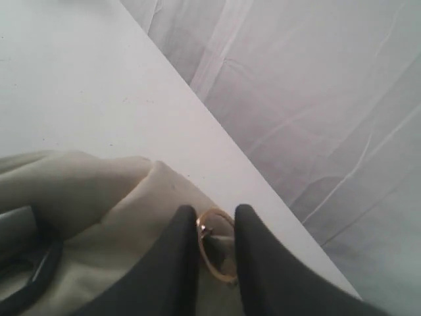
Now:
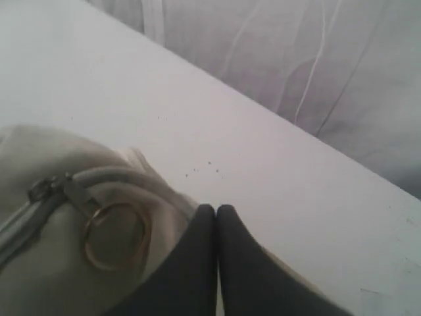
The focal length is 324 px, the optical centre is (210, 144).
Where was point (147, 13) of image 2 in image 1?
[200, 74]
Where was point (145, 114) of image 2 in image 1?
[177, 164]
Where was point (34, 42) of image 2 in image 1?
[98, 57]
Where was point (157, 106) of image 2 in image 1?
[190, 161]
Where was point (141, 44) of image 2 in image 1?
[190, 99]
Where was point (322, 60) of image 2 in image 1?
[350, 183]
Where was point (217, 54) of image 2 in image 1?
[250, 134]
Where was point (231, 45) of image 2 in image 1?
[267, 133]
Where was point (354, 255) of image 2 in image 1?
out of view
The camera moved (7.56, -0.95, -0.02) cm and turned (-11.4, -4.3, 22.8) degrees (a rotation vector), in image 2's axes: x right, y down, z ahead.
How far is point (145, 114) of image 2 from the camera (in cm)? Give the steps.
Same point in image 1: (177, 164)
Lens distortion: small
Without the rotation = (177, 164) rotated by (11.4, 4.3, -22.8) degrees = (198, 107)
Parallax in x = 198 − 145 = 53 px
Pixels from centre = 198 − 210 = -12 px
Depth = (focal length × move right − pixels from centre × move ahead) / parallax = (324 × 7.56 − (-12) × (-0.02)) / 53 = (2449.44 − 0.24) / 53 = 2449.2 / 53 = 46.2 cm
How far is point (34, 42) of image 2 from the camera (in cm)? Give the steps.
Same point in image 1: (98, 57)
Lens distortion: small
Without the rotation = (98, 57) rotated by (11.4, 4.3, -22.8) degrees = (80, 37)
Parallax in x = 80 − 34 = 46 px
Pixels from centre = 80 − 210 = -130 px
Depth = (focal length × move right − pixels from centre × move ahead) / parallax = (324 × 7.56 − (-130) × (-0.02)) / 46 = (2449.44 − 2.6) / 46 = 2446.84 / 46 = 53.2 cm
